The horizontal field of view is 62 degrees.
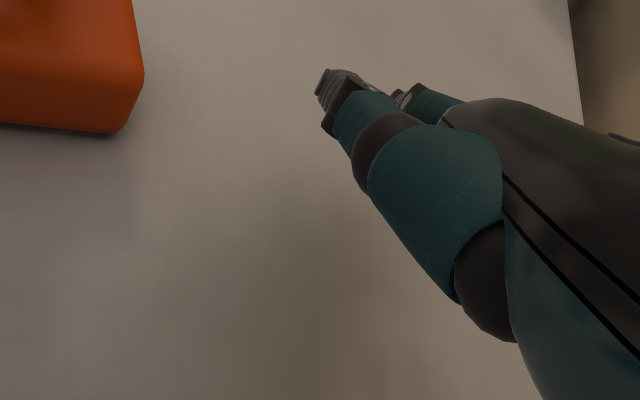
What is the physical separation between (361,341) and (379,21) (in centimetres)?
27.5

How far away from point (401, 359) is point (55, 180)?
16.7cm

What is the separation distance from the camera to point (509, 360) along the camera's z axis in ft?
0.94

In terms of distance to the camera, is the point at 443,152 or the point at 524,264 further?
the point at 443,152

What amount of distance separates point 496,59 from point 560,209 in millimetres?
478

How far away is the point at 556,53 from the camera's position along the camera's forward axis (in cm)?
62.4

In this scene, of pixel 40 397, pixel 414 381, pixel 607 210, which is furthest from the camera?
pixel 414 381

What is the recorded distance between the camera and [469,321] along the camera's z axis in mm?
286

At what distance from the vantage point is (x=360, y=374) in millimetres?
229

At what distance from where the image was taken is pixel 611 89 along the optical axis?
0.65 m

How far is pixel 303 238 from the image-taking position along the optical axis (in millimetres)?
253

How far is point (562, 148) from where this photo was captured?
87 millimetres

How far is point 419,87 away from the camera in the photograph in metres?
0.18

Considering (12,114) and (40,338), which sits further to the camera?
(12,114)

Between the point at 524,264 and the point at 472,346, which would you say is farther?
the point at 472,346

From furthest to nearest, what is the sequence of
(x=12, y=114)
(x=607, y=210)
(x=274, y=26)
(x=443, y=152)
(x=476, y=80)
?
(x=476, y=80)
(x=274, y=26)
(x=12, y=114)
(x=443, y=152)
(x=607, y=210)

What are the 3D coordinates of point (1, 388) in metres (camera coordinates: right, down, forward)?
(-0.095, 0.056, 0.157)

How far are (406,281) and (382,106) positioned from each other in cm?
15.9

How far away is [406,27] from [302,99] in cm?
17.5

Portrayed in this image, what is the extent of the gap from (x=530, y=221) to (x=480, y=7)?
549 mm

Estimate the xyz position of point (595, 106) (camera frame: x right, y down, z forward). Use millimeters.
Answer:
(345, -117, 660)

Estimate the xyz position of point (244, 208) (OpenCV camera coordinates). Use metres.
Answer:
(-0.035, 0.004, 0.244)

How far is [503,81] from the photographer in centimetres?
49.1
